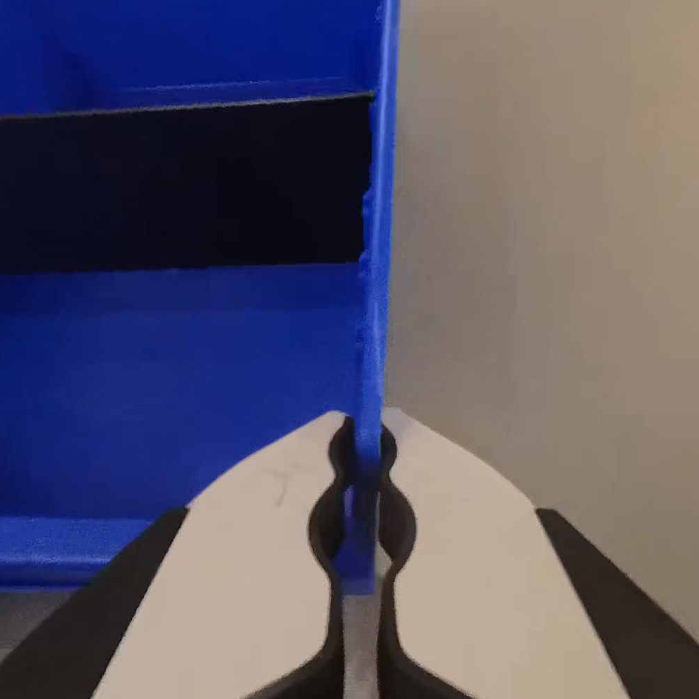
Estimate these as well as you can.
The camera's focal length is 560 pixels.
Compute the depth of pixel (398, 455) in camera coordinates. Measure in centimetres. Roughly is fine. The camera is 11 centimetres from pixel (398, 455).
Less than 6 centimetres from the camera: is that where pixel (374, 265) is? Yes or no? no
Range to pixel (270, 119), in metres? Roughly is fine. The depth is 0.21 metres.
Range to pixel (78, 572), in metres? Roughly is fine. Depth: 0.15 metres.
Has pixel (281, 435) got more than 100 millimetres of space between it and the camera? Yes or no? yes
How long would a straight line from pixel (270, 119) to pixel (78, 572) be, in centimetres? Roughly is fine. approx 15 centimetres
